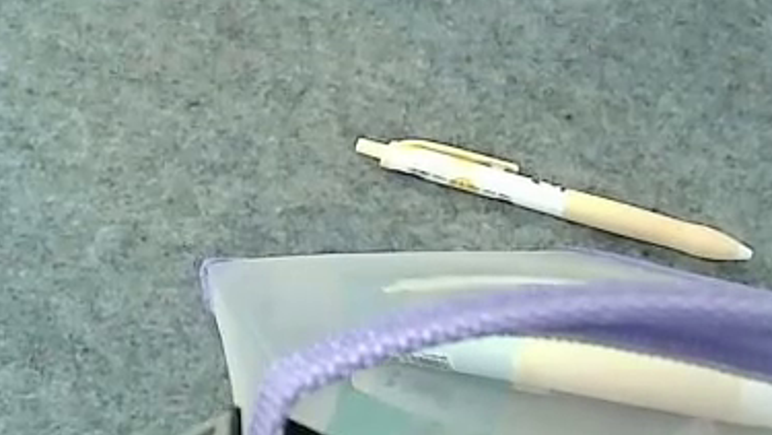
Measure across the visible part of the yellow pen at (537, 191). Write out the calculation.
Physical size: about 14.4 cm
Endpoints: (359, 140), (751, 253)
Apparent size = sqrt((751 - 359)^2 + (253 - 140)^2) = 408 px
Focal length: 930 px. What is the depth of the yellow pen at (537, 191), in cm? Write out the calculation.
Depth = focal length * physical size / apparent size = 930 * 14.4 / 408 = 32.8 cm
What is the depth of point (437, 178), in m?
0.335
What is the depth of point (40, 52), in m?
0.348
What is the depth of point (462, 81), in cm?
35.6
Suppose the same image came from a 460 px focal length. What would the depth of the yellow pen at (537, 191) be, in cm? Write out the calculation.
Depth = focal length * physical size / apparent size = 460 * 14.4 / 408 = 16.2 cm
